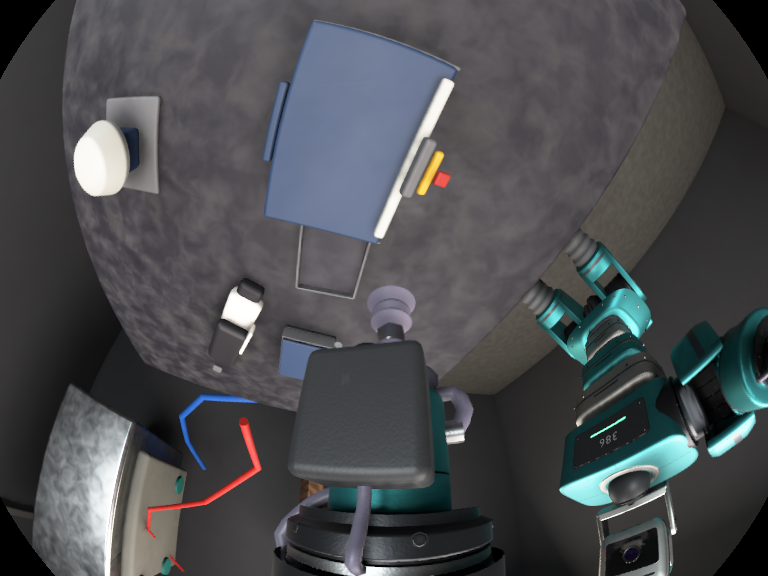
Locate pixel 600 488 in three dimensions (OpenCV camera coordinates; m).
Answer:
(0.327, 0.303, 0.216)

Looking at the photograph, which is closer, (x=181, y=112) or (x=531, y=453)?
(x=181, y=112)

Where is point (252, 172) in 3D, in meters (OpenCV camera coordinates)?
(-0.144, -0.127, 0.246)

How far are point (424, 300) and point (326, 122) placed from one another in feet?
0.913

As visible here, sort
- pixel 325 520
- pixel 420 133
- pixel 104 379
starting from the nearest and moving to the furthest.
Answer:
pixel 325 520 < pixel 420 133 < pixel 104 379

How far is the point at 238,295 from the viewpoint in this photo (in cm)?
34.2

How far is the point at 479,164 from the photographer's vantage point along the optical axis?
0.810 feet

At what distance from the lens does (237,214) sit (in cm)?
27.9

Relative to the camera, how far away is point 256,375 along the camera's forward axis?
54.9 cm

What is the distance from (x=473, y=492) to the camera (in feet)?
5.216

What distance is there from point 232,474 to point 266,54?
1.915m

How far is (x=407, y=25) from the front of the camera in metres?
0.151

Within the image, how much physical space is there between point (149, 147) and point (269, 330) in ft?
1.143

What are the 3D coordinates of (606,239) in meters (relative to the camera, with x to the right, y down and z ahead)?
(1.304, -0.284, 1.139)

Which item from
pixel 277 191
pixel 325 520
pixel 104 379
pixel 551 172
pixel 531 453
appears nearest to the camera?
pixel 325 520

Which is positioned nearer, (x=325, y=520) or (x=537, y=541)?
(x=325, y=520)

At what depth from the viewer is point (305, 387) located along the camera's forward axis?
0.200 feet

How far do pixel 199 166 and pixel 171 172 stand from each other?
0.158 ft

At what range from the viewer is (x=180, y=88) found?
163 mm

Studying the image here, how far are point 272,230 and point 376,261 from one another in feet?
0.450

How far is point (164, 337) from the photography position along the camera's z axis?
461mm

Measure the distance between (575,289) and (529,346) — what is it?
0.620 m
